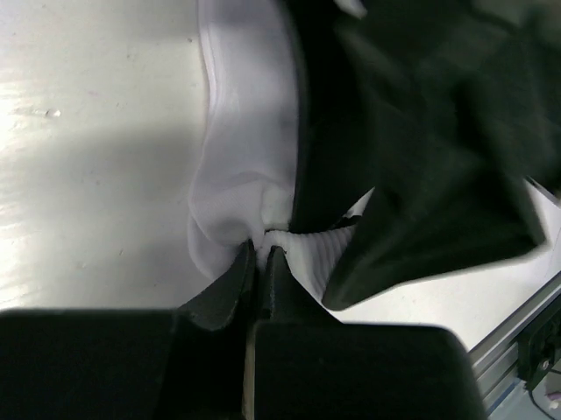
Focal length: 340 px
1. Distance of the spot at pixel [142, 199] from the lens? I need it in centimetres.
About 13.6 cm from the camera.
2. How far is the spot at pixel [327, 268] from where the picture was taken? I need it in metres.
Approximately 0.155 m.
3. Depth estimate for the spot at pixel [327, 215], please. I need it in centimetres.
Roughly 15.1 cm from the viewpoint.
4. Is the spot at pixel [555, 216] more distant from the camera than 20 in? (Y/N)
N
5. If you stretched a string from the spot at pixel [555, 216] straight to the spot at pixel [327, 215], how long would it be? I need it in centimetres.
Roughly 33.4 cm.
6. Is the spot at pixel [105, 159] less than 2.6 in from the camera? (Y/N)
N
